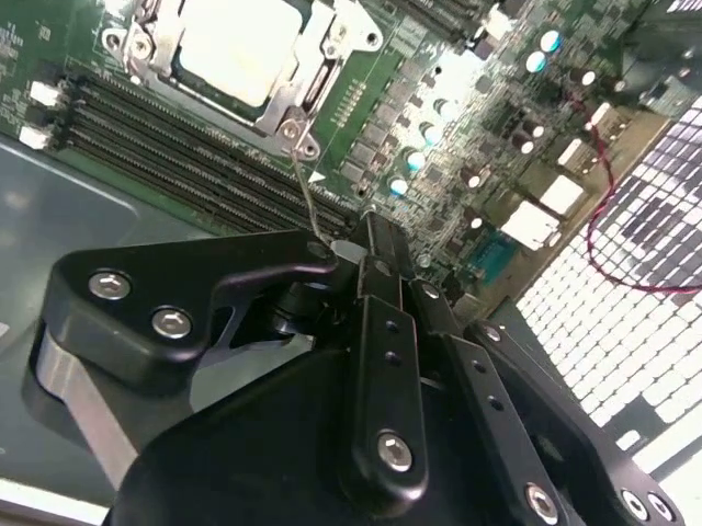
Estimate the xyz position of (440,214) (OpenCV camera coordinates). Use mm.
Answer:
(48, -24, 228)

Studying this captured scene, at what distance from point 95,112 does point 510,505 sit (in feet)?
0.708

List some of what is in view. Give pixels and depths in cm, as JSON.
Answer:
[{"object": "cpu", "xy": [240, 46], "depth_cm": 18.0}]

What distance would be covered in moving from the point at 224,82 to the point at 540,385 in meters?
0.168

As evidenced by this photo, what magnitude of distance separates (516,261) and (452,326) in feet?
0.412

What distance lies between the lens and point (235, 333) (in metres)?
0.103

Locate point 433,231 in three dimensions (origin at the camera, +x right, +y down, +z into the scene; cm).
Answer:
(4.5, -1.6, 23.3)

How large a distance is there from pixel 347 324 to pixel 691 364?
10.8cm

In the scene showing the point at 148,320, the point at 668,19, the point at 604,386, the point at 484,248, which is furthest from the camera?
the point at 484,248

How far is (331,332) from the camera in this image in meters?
0.111

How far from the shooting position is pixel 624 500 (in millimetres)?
77

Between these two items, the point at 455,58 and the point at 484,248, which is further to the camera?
the point at 484,248

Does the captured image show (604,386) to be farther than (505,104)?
No

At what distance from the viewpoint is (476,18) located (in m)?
0.175

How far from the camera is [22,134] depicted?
0.184 m

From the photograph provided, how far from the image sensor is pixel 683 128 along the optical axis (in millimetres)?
167

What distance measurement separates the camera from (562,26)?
188mm

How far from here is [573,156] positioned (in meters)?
0.200
